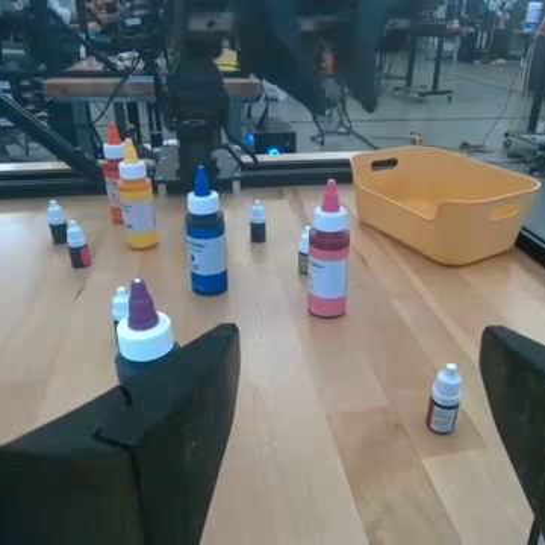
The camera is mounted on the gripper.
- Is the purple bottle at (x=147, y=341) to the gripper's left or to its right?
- Left
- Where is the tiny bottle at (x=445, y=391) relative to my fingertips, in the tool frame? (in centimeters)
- 7.0 cm to the right, 11.9 cm down, 15.8 cm forward
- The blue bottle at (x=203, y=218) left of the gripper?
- Yep
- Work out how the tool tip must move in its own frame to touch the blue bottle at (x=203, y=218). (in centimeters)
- 10.5 cm to the left, 5.2 cm down, 31.5 cm forward
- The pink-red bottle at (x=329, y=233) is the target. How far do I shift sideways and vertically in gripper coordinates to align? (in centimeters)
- 0.2 cm to the right, 5.7 cm down
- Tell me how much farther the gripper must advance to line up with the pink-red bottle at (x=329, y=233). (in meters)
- 0.286 m
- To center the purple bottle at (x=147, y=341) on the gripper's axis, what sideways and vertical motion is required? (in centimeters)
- 9.2 cm to the left, 6.3 cm down
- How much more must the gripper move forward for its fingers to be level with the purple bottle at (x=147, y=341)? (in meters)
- 0.119 m
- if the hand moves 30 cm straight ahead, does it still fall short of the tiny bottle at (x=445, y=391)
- Nope
